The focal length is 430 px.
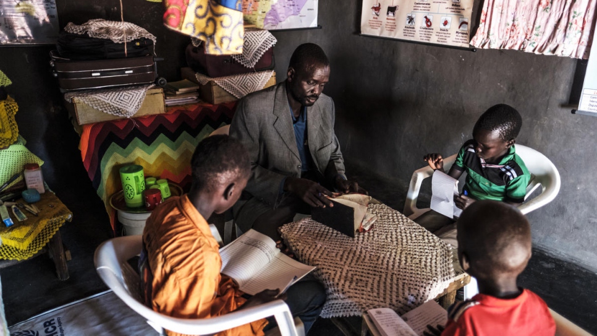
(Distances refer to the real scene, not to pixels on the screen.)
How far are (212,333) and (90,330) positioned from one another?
1.38 meters

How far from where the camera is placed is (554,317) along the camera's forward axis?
1460 mm

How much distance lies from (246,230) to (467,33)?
7.10 feet

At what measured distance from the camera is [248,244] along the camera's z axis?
75.1 inches

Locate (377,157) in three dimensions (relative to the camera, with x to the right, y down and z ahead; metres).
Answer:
(0.79, -0.11, 4.36)

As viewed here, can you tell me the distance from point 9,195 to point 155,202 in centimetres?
95

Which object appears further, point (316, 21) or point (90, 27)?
point (316, 21)

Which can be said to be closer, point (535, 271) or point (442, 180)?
point (442, 180)

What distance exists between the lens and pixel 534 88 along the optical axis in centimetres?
290

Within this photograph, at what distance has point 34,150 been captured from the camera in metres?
3.53

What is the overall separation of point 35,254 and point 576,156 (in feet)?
11.6

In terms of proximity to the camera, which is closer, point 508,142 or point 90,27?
point 508,142

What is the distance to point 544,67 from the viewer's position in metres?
2.81

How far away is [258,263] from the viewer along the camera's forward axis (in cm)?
180

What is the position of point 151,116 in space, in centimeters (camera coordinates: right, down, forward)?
(-112, -40, 330)

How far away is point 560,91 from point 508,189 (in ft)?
3.19

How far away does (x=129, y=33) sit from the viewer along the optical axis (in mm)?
3016

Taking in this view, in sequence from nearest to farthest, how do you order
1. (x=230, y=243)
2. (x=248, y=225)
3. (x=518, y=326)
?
1. (x=518, y=326)
2. (x=230, y=243)
3. (x=248, y=225)

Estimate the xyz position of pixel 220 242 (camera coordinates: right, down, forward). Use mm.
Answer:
(-352, 337, 1946)

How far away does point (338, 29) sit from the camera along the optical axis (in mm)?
4391

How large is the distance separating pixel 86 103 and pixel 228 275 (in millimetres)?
1911

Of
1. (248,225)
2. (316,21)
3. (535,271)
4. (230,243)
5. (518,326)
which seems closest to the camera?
(518,326)

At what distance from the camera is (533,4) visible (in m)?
2.71
